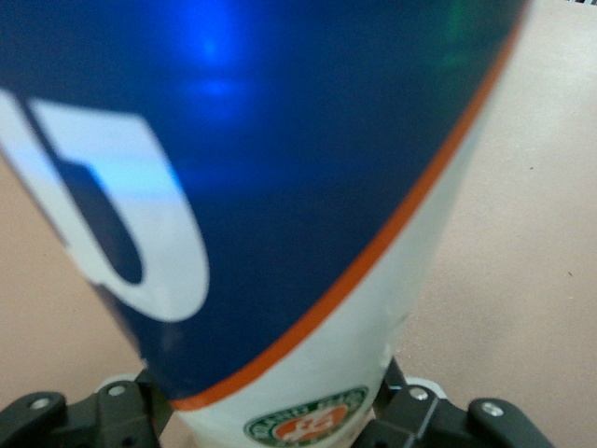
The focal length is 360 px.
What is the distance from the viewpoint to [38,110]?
7.8 centimetres

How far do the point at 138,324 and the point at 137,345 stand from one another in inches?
5.98

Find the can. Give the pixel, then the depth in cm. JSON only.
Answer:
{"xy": [280, 204], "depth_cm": 6.0}

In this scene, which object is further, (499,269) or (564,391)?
(499,269)

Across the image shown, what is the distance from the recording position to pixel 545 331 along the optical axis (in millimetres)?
225

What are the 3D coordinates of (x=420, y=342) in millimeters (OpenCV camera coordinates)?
(72, 69, 219)

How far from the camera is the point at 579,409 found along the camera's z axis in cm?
19.3

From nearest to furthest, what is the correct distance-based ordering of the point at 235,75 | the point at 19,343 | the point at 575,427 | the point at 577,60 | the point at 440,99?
the point at 235,75, the point at 440,99, the point at 575,427, the point at 19,343, the point at 577,60

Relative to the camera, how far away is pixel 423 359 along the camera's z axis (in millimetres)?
210

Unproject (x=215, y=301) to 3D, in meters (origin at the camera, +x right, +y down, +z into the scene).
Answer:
(-0.014, 0.012, 0.060)

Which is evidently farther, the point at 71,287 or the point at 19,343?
the point at 71,287

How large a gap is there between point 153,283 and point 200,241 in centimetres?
1.3

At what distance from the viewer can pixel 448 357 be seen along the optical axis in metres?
0.212

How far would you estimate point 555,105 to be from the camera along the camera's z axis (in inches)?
17.52

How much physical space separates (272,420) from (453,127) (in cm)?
14.0

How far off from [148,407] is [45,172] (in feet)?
0.257

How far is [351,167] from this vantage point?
6.6 centimetres

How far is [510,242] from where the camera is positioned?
10.97 inches
